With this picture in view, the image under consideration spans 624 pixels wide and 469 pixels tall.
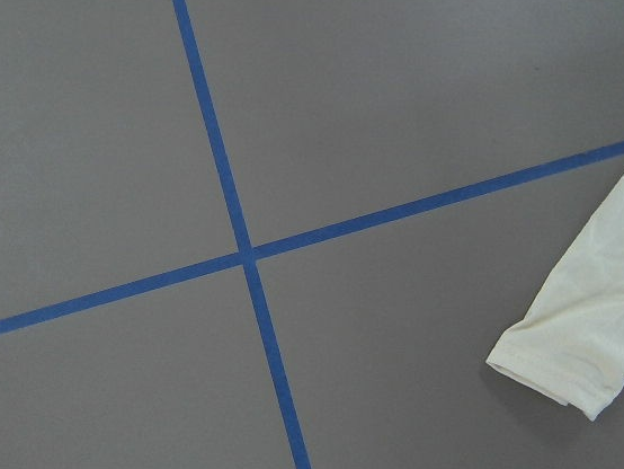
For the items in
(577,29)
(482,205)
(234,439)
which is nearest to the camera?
(234,439)

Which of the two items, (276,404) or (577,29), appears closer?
(276,404)

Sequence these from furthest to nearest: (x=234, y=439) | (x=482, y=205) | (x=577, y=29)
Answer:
(x=577, y=29)
(x=482, y=205)
(x=234, y=439)

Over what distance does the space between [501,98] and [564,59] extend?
2.42 inches

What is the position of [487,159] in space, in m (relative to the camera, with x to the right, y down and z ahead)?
(0.133, -0.057, 0.399)

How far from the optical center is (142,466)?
36.2cm

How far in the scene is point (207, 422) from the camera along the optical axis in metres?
0.367

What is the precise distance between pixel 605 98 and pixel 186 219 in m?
0.336

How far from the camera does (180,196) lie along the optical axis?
1.308ft

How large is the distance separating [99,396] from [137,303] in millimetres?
69

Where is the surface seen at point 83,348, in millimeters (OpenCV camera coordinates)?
(-165, 83, 378)

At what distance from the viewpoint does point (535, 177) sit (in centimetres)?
39.6

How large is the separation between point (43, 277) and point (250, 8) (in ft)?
0.870

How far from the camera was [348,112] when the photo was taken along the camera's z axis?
409mm

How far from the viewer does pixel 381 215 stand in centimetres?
39.2

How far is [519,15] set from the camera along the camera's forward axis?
422 mm

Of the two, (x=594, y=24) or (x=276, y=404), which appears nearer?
(x=276, y=404)

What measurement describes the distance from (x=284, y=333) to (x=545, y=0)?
13.27 inches

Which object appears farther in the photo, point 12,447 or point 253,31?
point 253,31

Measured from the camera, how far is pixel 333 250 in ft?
1.273

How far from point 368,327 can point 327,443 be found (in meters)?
0.085

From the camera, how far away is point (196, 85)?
1.365ft

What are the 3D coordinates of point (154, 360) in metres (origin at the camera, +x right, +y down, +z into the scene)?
(-0.113, 0.090, 0.376)
